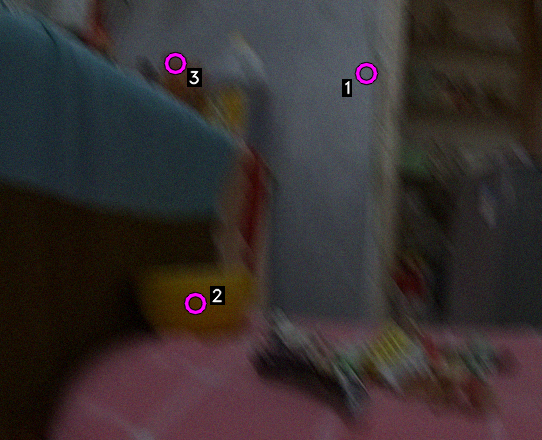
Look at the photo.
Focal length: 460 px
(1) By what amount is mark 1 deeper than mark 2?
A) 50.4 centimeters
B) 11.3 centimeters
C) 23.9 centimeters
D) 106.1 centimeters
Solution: A)
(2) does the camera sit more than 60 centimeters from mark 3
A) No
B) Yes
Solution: B)
